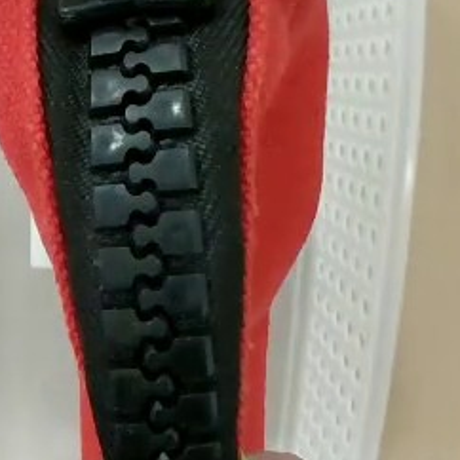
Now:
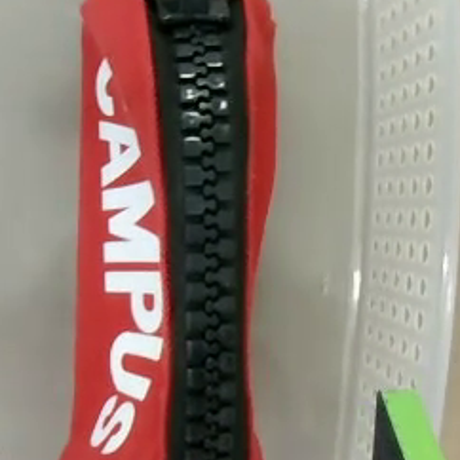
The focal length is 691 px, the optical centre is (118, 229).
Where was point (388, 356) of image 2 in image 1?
[339, 299]
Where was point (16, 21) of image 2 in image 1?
out of view
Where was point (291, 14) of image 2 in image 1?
out of view
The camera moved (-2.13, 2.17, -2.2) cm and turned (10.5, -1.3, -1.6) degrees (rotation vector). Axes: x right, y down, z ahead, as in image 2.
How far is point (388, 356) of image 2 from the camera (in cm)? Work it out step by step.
In image 1: (339, 299)
Lens distortion: too large to triangulate
Depth by eye ≈ 25.3 cm
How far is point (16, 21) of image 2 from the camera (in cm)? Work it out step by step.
In image 1: out of view, so can't triangulate
Depth by eye ≈ 29.2 cm
